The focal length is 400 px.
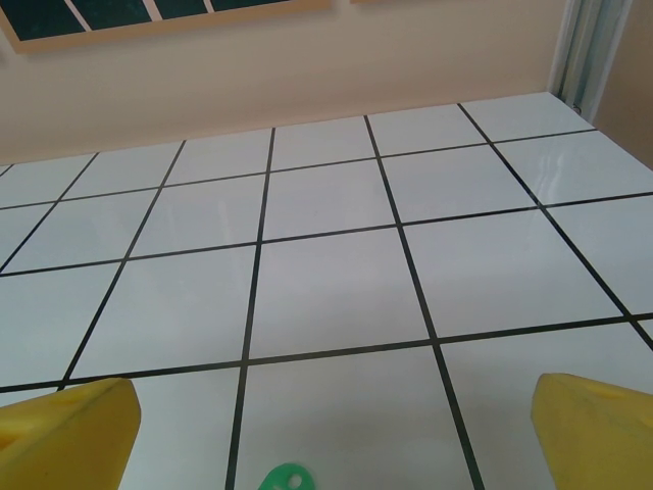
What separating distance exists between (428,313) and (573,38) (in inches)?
15.06

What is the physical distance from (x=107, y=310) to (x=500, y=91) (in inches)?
17.94

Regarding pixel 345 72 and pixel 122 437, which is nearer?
pixel 122 437

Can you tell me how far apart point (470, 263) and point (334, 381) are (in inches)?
4.44

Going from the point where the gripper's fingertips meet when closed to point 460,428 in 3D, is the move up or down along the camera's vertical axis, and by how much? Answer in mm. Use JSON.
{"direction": "down", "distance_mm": 43}

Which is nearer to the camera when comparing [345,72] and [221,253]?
[221,253]

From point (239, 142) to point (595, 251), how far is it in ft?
1.084

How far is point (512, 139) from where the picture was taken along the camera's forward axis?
35.7 cm

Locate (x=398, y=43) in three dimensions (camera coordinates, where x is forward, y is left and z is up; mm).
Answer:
(426, -77, 219)

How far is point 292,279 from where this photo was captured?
256 mm

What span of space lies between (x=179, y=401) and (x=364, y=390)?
0.302 feet

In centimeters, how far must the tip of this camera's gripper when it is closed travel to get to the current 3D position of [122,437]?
4.8

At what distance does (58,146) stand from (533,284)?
20.63 inches

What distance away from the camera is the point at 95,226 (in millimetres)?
332

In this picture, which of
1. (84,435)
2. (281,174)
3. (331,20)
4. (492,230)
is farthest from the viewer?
(331,20)

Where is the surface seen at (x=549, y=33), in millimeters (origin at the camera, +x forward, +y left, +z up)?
(426, -239, 231)

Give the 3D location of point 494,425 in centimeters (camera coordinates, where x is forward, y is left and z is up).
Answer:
(17.2, -7.2, -7.6)

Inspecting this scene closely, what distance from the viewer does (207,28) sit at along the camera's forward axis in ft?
1.341

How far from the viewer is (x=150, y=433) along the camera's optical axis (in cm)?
18.8

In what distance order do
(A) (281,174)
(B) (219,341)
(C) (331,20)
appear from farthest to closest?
(C) (331,20)
(A) (281,174)
(B) (219,341)

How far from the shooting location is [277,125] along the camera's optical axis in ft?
1.556

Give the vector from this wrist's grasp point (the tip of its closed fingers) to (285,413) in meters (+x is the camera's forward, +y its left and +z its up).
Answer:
(0.094, 0.021, -0.042)

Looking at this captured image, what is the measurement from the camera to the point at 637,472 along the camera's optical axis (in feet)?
0.208

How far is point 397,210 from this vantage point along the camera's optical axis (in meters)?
0.297

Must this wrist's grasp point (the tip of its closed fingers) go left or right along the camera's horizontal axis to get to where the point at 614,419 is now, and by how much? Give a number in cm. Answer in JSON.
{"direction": "right", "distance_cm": 4.7}

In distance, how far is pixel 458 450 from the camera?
0.544 feet

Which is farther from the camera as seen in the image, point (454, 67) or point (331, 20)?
point (454, 67)
